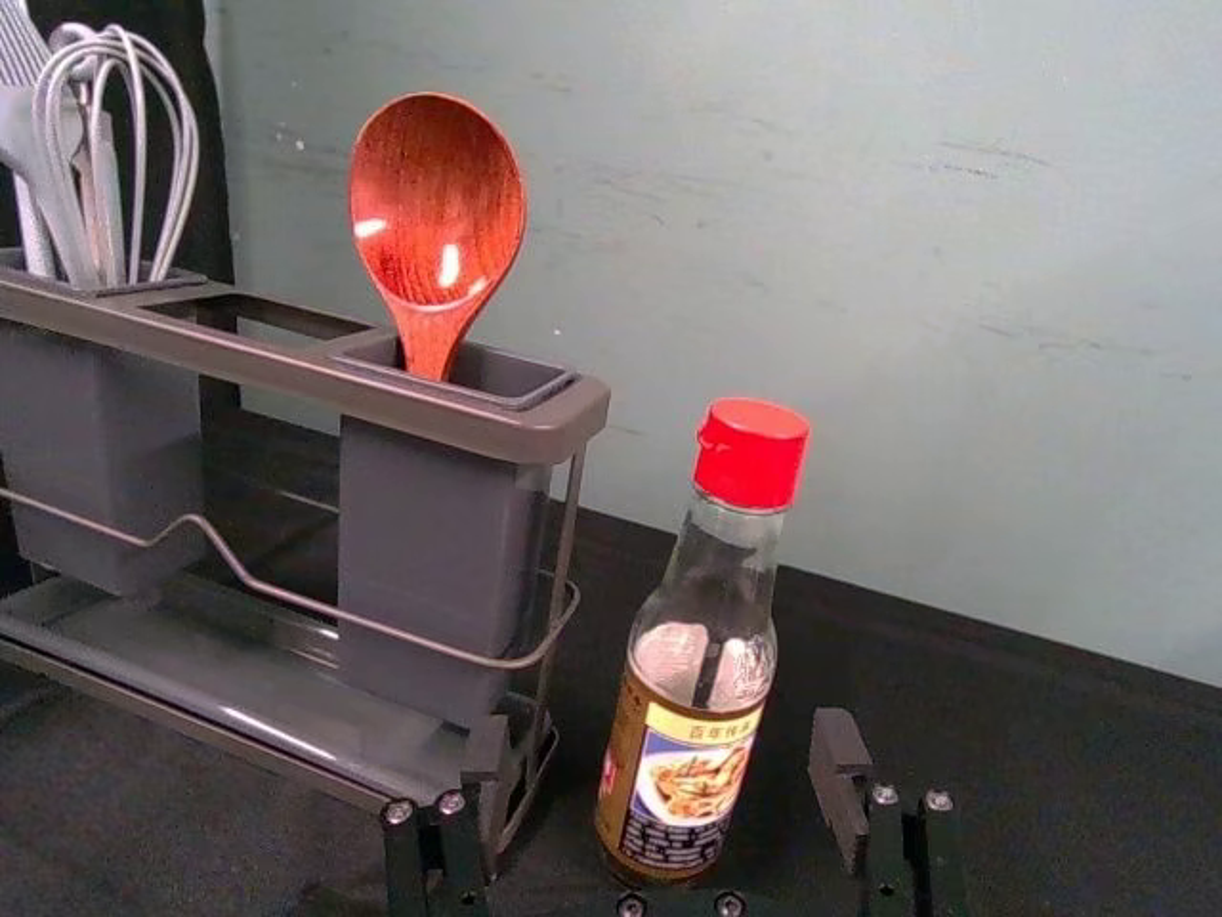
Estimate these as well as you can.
So which is further, the red cap near (751, 453) or the wooden spoon near (438, 214)? Reply in plain English. That's the wooden spoon.
Estimate how far from the lens the gray utensil holder near (470, 413) is. Answer in mm. No need to be exact. Reply in plain English. About 202 mm from the camera.
What's the camera's distance to the whisk near (136, 115) (mm)? No need to be exact. Reply in plain English. Its depth is about 248 mm.
